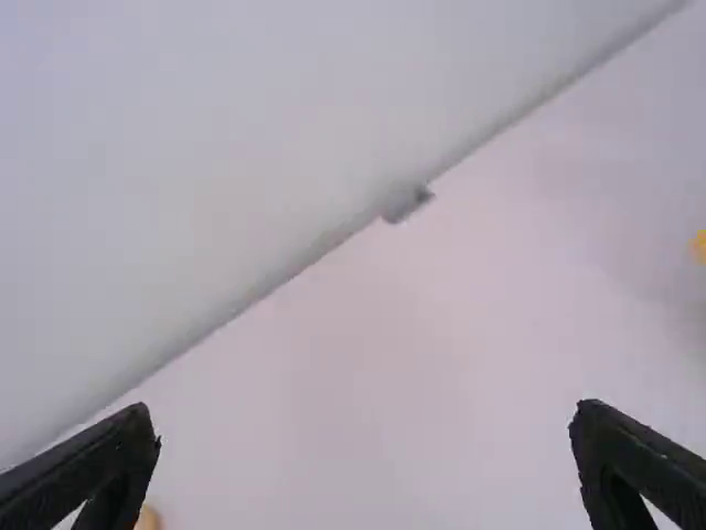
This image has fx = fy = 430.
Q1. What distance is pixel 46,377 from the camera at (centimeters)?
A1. 48.3

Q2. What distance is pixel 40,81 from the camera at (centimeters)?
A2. 35.8

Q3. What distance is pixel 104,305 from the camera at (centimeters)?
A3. 47.1

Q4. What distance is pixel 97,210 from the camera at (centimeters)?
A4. 42.3

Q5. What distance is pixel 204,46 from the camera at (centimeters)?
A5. 39.3

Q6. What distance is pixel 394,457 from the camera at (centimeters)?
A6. 31.5

